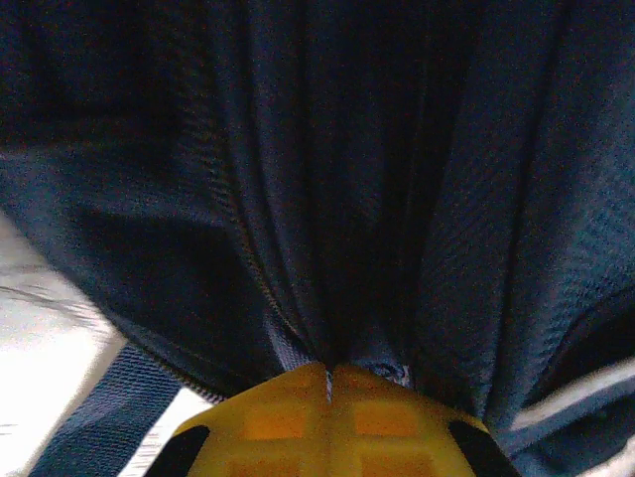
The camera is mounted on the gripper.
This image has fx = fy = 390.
Q1. The surface at (150,372) is how far from the camera?
A1. 11.0 cm.

Q2. The surface at (30,356) is how far from the camera?
A2. 9.5 cm.

Q3. The surface at (58,410) is how far from the camera?
A3. 10.2 cm.

Q4. The surface at (389,366) is how far from the camera?
A4. 9.5 cm.

Q5. The surface at (180,188) is how far from the camera?
A5. 8.9 cm.

